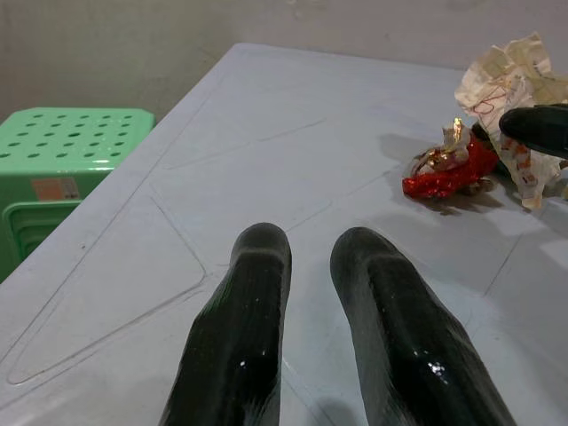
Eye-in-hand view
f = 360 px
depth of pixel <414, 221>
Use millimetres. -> Roughly 258 mm.
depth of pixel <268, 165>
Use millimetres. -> Roughly 306 mm.
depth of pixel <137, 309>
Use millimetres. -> Roughly 172 mm.
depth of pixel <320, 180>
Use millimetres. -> Roughly 293 mm.
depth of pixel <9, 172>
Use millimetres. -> Roughly 531 mm.
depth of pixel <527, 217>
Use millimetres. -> Roughly 277 mm.
